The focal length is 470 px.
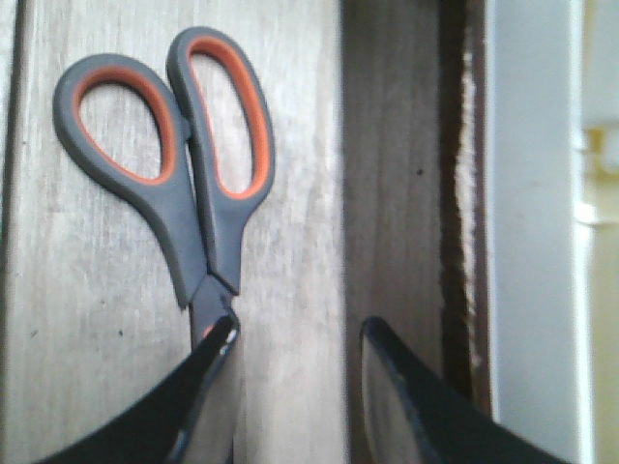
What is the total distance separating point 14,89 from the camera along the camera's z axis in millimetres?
159

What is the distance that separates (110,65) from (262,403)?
0.478ft

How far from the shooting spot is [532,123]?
5.51 inches

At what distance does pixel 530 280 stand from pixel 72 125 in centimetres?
15.5

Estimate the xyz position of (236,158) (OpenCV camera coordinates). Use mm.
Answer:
(-33, -28, 206)

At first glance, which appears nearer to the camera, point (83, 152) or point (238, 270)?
point (83, 152)

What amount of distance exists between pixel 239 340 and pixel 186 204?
8.0 cm

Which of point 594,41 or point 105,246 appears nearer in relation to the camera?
point 594,41

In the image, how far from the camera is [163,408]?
0.080 m

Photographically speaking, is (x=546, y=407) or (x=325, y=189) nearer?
(x=546, y=407)

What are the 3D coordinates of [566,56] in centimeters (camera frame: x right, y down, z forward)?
(7.1, -4.6, 13.3)

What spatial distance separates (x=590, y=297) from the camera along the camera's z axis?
0.432 ft

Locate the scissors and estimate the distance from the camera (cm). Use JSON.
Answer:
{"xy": [179, 164], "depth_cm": 18.0}

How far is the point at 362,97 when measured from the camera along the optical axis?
9.85 inches

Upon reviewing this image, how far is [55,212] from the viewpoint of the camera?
16.3 cm

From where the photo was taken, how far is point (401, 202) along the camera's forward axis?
0.855ft

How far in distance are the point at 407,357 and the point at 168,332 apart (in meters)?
0.116

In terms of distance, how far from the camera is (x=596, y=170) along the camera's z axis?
0.130 m
